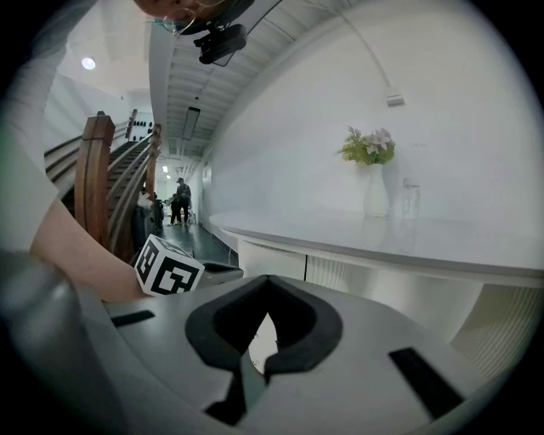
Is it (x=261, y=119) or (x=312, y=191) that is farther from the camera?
(x=261, y=119)

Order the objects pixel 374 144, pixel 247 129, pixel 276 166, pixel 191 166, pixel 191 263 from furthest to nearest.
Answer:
pixel 191 166
pixel 247 129
pixel 276 166
pixel 374 144
pixel 191 263

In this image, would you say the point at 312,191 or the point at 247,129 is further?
the point at 247,129

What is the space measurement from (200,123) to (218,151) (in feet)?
3.50

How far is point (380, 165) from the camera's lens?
15.34 inches

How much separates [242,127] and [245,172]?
0.71 meters

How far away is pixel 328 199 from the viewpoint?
700mm

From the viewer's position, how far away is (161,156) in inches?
130.03

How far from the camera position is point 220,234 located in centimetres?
225.7

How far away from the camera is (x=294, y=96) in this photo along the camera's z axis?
833 mm

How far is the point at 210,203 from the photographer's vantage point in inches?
110.79

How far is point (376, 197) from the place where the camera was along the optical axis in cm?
41.7

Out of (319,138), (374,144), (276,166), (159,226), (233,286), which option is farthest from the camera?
(159,226)

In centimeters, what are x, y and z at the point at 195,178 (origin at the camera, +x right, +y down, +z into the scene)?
(-262.5, -123.6, 406.0)

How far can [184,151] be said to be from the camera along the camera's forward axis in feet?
11.43

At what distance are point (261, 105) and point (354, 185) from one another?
1.35 meters

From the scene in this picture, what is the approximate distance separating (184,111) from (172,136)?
1.15 metres

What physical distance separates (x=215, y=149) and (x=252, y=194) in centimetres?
196.8

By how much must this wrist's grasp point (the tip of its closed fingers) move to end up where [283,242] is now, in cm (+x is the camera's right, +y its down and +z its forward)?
(2.5, -1.6, 5.9)

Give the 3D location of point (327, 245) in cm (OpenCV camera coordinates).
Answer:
(6.5, 3.5, 13.5)

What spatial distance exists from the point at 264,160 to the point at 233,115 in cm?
144.0

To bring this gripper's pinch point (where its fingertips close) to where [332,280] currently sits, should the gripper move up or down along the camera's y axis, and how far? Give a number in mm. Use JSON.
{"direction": "down", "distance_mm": 101}

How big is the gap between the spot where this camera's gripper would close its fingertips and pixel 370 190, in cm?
54.8

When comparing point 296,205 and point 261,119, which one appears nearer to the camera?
point 296,205

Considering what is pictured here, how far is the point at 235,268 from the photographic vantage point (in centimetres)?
26.6

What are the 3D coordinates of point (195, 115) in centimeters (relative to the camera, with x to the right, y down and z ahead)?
(-129.6, -170.1, 171.7)

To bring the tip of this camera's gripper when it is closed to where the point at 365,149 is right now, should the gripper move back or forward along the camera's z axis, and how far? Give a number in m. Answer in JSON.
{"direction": "forward", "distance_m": 0.277}
